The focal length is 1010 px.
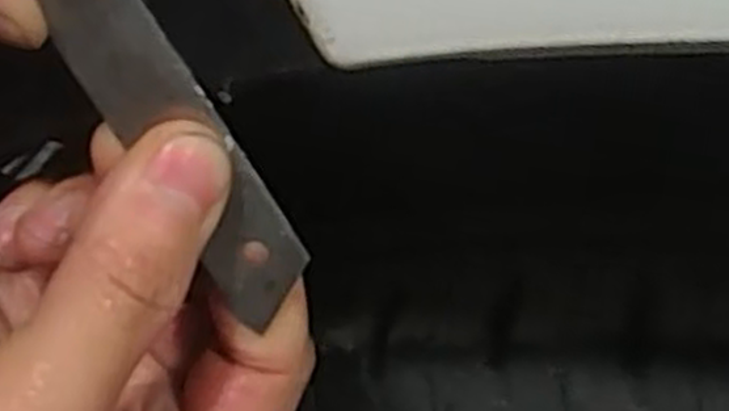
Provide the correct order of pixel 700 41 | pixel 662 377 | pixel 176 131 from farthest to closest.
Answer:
pixel 662 377, pixel 176 131, pixel 700 41

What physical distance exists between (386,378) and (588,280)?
52 mm

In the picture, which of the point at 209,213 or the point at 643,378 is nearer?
the point at 209,213

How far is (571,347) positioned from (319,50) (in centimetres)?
11.2

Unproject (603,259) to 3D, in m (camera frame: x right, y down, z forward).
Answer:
(0.053, 0.011, 0.244)

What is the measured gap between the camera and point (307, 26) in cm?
15.7

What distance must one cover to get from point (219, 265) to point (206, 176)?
2.1cm

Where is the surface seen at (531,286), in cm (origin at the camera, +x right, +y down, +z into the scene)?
(3.7, 1.8, 24.7)

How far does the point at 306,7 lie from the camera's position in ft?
0.510

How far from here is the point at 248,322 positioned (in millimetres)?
187

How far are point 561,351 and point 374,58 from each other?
109 mm

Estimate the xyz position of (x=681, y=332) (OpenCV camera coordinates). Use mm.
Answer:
(67, 27, 239)

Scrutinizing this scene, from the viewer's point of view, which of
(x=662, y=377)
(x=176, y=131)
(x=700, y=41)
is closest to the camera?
(x=700, y=41)

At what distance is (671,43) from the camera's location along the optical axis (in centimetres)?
14.8

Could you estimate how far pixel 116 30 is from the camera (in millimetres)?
164

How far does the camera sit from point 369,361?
25.3 cm

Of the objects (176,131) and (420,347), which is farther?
(420,347)

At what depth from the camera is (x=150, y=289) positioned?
160 mm

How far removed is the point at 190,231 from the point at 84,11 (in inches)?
1.61

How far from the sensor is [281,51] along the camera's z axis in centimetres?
16.1

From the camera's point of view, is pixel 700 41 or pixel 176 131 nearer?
pixel 700 41

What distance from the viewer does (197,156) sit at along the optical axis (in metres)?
0.167

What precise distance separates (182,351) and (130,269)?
0.047m
